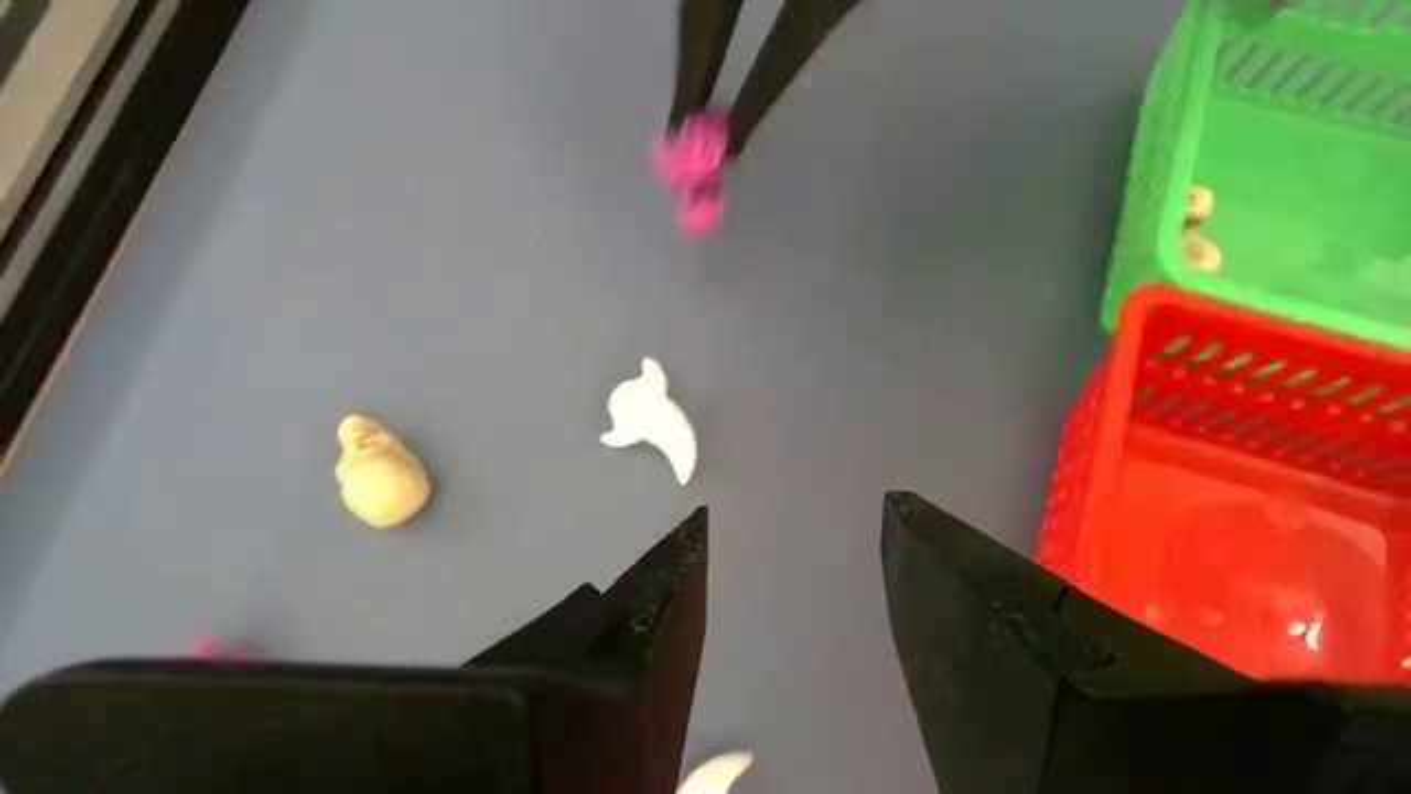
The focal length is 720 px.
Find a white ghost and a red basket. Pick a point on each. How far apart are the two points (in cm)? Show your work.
White ghost: at (649, 417), depth ≈ 19.9 cm
Red basket: at (1226, 521), depth ≈ 19.5 cm
Gap across the image ≈ 16.2 cm
Depth gap = 19.9 − 19.5 = 0.4 cm
Distance = √(gap across the image² + depth gap²) = √(16.2² + 0.4²) = 16.2 cm
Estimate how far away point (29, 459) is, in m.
0.208
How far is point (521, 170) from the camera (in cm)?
22.6
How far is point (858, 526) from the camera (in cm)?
19.9
